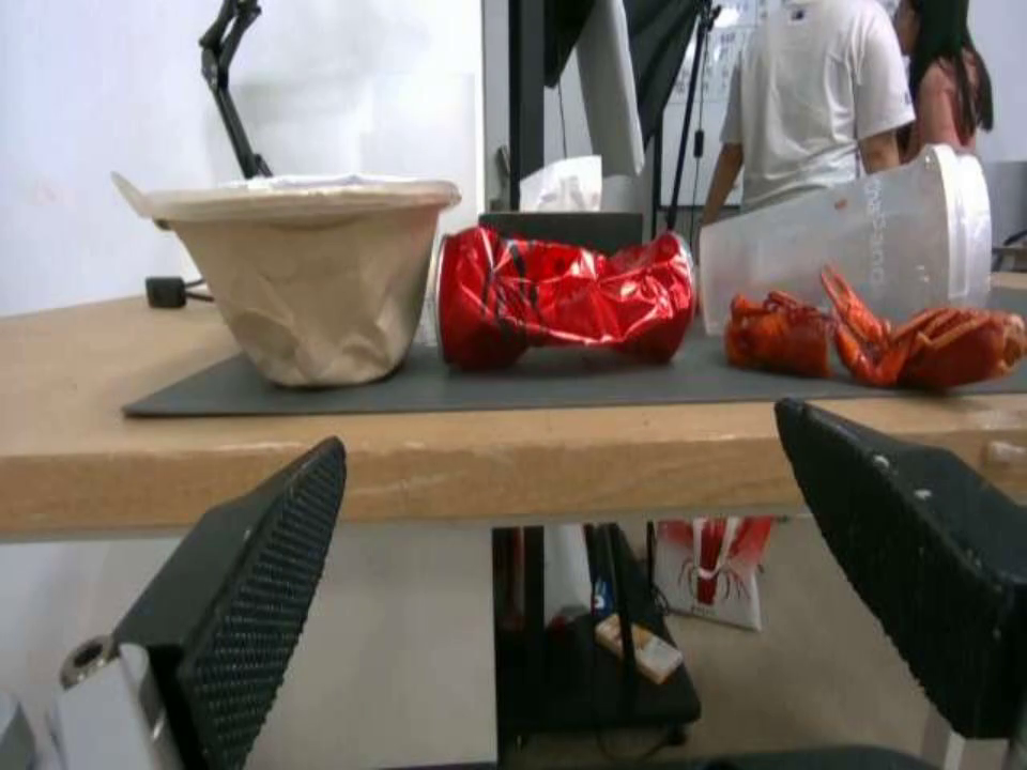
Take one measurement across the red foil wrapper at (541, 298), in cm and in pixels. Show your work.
Physical size ≈ 13.1 cm
Edges: (437, 298), (696, 298)
Apparent size = 696 - 437 = 259 px
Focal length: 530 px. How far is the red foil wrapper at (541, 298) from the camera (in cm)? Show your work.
Distance = focal length · physical size / apparent size = 530 · 13.1 / 259 = 26.8 cm
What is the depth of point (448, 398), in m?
0.236
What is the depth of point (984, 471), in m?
0.197
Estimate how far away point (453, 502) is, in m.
0.191
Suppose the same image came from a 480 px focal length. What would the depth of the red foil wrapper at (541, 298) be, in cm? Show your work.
Distance = focal length · physical size / apparent size = 480 · 13.1 / 259 = 24.3 cm
